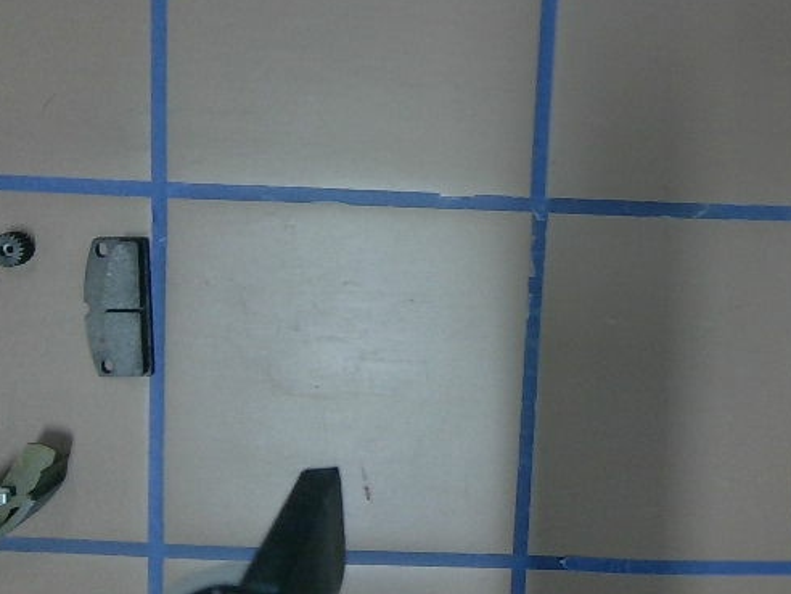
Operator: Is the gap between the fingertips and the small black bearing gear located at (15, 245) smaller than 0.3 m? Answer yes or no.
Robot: no
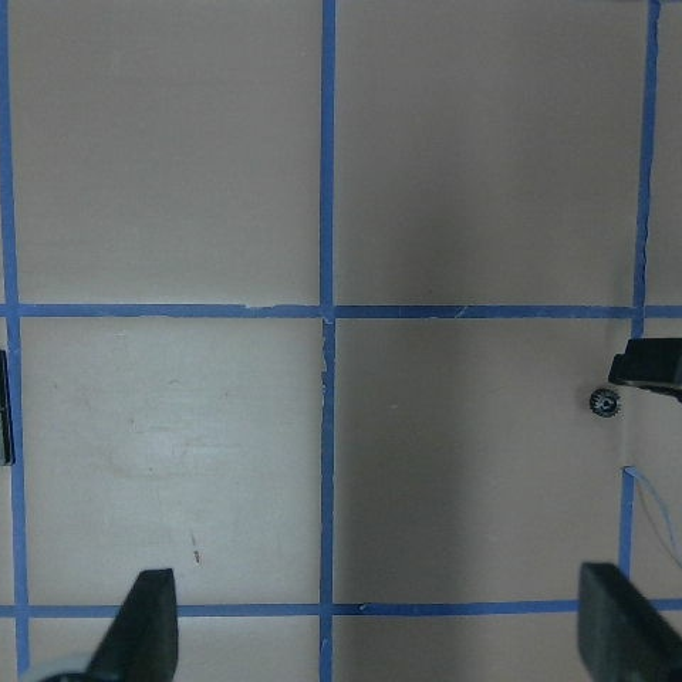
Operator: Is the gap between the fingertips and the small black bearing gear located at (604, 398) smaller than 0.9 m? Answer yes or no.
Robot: yes
